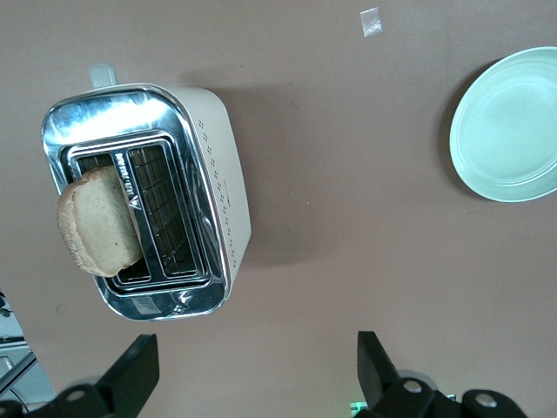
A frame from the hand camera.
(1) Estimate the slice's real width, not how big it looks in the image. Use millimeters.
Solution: 67 mm
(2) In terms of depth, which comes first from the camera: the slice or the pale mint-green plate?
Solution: the slice
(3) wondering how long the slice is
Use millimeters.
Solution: 97 mm
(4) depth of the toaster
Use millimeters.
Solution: 310 mm
